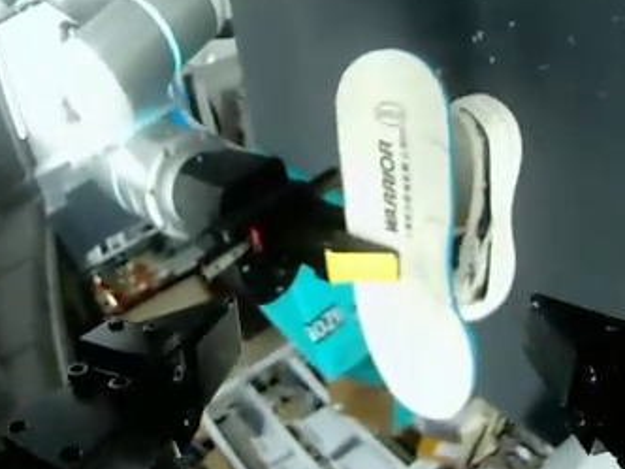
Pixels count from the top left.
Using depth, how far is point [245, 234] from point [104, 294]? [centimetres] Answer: 413.1
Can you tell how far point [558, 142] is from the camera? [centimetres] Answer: 27.6
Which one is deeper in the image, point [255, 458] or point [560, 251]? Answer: point [255, 458]
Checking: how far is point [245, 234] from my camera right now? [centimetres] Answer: 25.4
